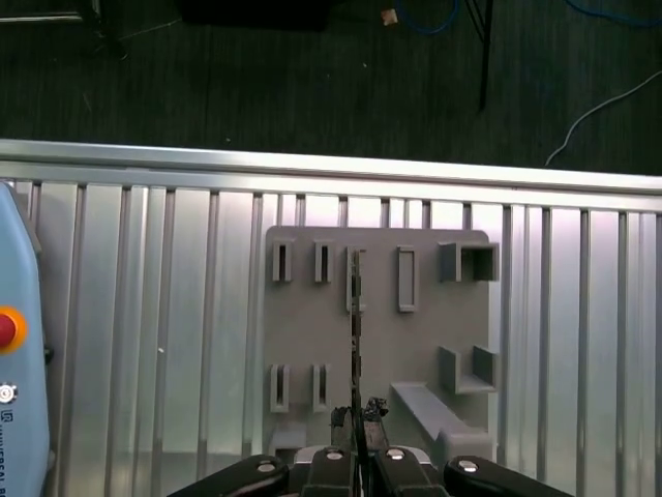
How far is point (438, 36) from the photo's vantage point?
4.082 ft

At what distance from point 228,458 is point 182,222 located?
8.52 inches

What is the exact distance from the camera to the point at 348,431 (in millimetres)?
145

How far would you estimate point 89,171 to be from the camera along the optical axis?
1.202ft

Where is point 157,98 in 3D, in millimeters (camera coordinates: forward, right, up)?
(1178, -498, 449)

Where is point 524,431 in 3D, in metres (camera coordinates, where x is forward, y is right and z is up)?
(0.386, 0.186, -0.168)

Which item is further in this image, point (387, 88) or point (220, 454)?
point (387, 88)

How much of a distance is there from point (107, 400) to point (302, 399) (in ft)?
0.572

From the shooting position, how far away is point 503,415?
385 millimetres

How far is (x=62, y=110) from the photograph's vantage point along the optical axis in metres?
1.166

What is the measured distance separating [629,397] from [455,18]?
122.4 cm

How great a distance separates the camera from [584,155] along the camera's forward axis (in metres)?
1.267

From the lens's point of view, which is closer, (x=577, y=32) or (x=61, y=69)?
(x=61, y=69)

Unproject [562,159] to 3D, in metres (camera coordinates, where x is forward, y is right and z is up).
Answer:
(1.260, 0.721, 0.292)

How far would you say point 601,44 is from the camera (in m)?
1.298

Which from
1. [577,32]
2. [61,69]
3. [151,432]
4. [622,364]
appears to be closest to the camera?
[151,432]

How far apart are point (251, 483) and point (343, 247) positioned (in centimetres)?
28.5

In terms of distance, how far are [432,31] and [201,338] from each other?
48.55 inches

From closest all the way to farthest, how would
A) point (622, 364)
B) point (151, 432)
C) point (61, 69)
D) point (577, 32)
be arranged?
point (151, 432)
point (622, 364)
point (61, 69)
point (577, 32)

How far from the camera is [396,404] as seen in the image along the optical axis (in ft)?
1.220

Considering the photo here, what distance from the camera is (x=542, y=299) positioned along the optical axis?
392mm

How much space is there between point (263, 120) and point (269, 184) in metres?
0.887
